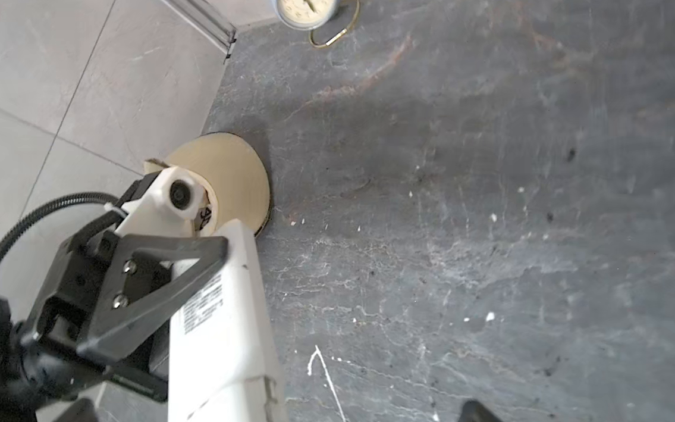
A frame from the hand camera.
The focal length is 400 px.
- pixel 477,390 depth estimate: 299 mm
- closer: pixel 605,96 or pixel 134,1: pixel 605,96
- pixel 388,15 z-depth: 462 mm
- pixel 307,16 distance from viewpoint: 483 mm
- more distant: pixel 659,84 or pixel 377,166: pixel 377,166
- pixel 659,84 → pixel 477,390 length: 227 mm
